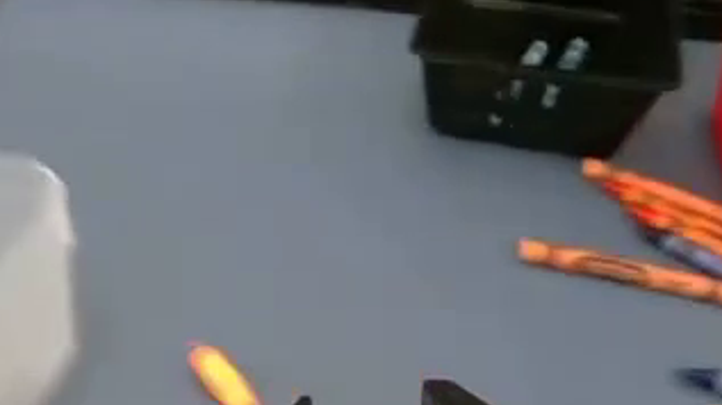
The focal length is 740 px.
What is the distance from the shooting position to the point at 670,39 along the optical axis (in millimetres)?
344

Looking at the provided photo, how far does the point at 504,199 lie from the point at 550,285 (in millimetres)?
53

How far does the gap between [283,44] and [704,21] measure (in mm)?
243

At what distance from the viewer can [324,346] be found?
0.861ft

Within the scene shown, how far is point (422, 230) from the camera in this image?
0.315m

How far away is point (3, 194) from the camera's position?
9.11 inches

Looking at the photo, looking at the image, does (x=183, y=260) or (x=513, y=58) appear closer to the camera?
(x=183, y=260)

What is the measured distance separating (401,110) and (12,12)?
0.250 meters

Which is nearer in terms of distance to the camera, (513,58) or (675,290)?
(675,290)

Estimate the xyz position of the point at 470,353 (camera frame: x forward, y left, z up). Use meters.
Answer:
(0.265, -0.038, -0.054)

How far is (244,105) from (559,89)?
15.1cm

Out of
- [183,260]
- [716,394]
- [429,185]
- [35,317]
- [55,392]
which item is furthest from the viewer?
[429,185]

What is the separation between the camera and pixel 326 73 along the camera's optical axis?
0.410 m

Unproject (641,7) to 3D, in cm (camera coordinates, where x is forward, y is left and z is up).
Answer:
(41.0, -14.2, 9.8)

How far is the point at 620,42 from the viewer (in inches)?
16.58

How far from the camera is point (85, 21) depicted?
0.442m

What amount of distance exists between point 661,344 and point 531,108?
4.73 inches

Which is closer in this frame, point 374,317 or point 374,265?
point 374,317

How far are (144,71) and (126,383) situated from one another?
0.211 meters

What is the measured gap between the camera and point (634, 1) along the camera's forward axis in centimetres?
42.9

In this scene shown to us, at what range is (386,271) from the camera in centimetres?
29.5

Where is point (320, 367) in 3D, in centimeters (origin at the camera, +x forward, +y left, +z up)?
(25.5, 1.5, -5.8)

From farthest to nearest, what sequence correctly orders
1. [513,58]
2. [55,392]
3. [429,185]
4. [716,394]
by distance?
[513,58], [429,185], [716,394], [55,392]
